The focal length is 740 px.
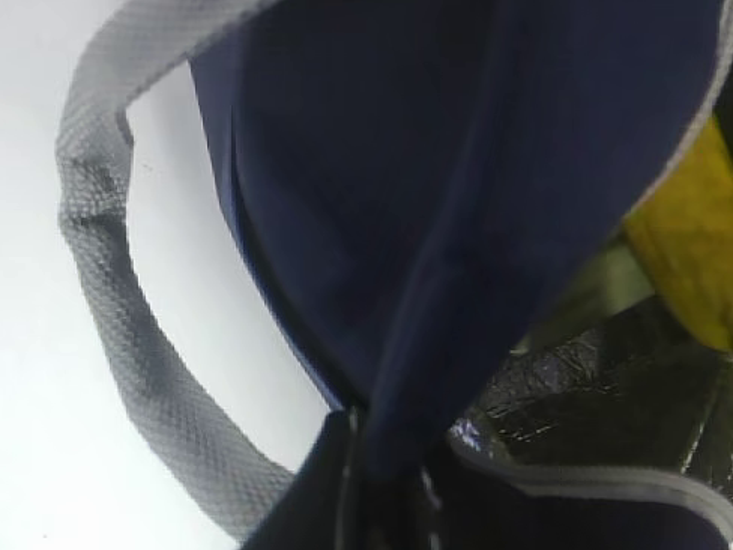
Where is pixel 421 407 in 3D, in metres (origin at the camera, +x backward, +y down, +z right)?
(-0.115, 0.021, 0.009)

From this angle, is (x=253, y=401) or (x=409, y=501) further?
(x=253, y=401)

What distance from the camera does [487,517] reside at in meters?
0.086

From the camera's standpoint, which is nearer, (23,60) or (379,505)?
(379,505)

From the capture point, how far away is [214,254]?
0.301 m

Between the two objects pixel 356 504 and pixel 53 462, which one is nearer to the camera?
pixel 356 504

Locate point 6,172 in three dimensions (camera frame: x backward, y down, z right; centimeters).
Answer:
(-27.6, -3.8, -13.3)

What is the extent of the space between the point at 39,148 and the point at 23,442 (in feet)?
0.376

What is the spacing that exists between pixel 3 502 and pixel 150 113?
6.42 inches

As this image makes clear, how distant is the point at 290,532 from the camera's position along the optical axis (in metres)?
0.082

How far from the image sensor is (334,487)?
92 millimetres

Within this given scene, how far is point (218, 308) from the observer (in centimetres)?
30.4

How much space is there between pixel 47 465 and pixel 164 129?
0.460ft

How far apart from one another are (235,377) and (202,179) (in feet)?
0.274

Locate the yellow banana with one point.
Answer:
(720, 260)

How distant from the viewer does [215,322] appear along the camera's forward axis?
304 millimetres

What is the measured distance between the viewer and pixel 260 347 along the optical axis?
1.024ft

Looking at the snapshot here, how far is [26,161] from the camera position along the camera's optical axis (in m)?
0.276
